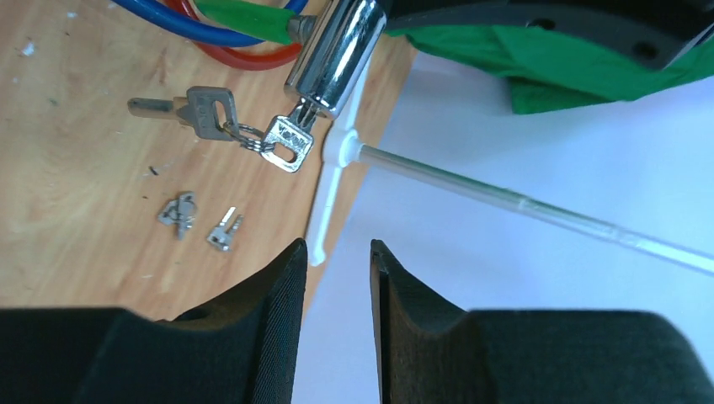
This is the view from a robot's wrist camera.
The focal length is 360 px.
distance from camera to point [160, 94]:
23.7cm
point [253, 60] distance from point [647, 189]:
63.5cm
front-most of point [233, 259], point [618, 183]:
point [233, 259]
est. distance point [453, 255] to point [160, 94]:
53.7cm
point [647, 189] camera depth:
58.0cm
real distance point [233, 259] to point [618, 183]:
60.9cm
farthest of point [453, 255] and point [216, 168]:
point [453, 255]
